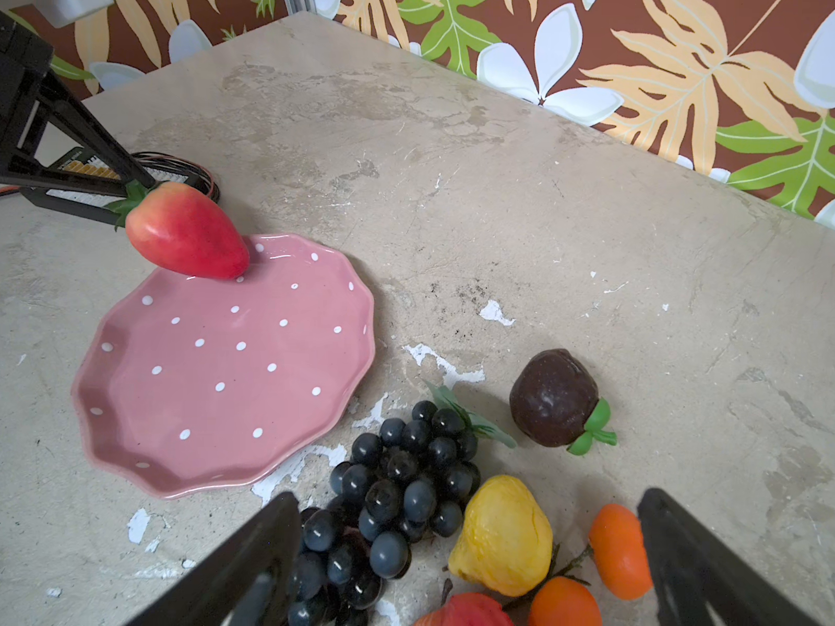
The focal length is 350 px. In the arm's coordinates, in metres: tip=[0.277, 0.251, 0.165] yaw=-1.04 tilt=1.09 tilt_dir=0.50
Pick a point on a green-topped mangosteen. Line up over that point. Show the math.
Green-topped mangosteen: pixel (560, 411)
Where the gripper would land: (450, 551)
Offset right in the image ≈ 0.065 m
Offset up in the image ≈ 0.066 m
Image right, in the arm's axes = (cos(yaw), sin(yaw)) = (cos(-1.04), sin(-1.04)) = (0.506, -0.862)
Image up, in the arm's axes = (-sin(yaw), cos(yaw)) = (0.862, 0.506)
Move = offset right × image right + offset up × image up = 0.065 × (0.506, -0.862) + 0.066 × (0.862, 0.506) = (0.090, -0.023) m
New position = tip + move = (0.277, 0.251) + (0.090, -0.023) = (0.367, 0.228) m
Distance to move = √(0.090² + (-0.023)²) = 0.093 m
Lined up before the move (within 0.02 m)? 0.093 ≥ 0.02, so no
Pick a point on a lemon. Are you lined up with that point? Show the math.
Lemon: pixel (501, 555)
Where the gripper would land: (450, 551)
Offset right in the image ≈ 0.025 m
Offset up in the image ≈ -0.003 m
Image right, in the arm's axes = (cos(yaw), sin(yaw)) = (cos(-1.04), sin(-1.04)) = (0.506, -0.862)
Image up, in the arm's axes = (-sin(yaw), cos(yaw)) = (0.862, 0.506)
Move = offset right × image right + offset up × image up = 0.025 × (0.506, -0.862) + (-0.003) × (0.862, 0.506) = (0.010, -0.023) m
New position = tip + move = (0.277, 0.251) + (0.010, -0.023) = (0.287, 0.228) m
Distance to move = √(0.010² + (-0.023)²) = 0.025 m
Lined up (within 0.02 m)? 0.025 ≥ 0.02, so no
